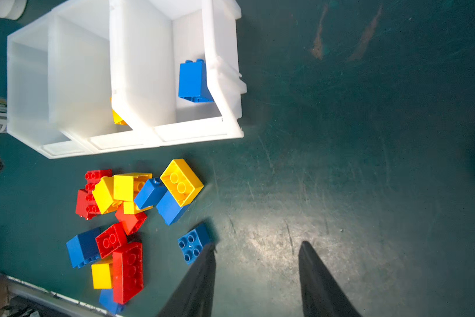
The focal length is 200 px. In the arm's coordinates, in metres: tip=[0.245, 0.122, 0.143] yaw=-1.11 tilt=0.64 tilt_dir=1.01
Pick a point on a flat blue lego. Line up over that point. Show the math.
Flat blue lego: pixel (193, 243)
Going straight down, the gripper lands at: (293, 200)
Gap right in the picture ~ -0.121 m
Gap up in the picture ~ -0.055 m
Picture right, in the arm's axes = (cos(yaw), sin(yaw)) = (cos(-1.11), sin(-1.11)) = (0.445, -0.896)
Picture up, in the arm's axes = (-sin(yaw), cos(yaw)) = (0.896, 0.445)
Move = gap right * picture right + gap up * picture up = -0.121 * (0.445, -0.896) + (-0.055) * (0.896, 0.445) = (-0.103, 0.084) m
Goal = tip + move = (0.245, 0.122) + (-0.103, 0.084) = (0.142, 0.206) m
Length of the move = sqrt((-0.103)**2 + 0.084**2) = 0.133 m
Already lined up (within 0.02 m)? 0.133 >= 0.02, so no
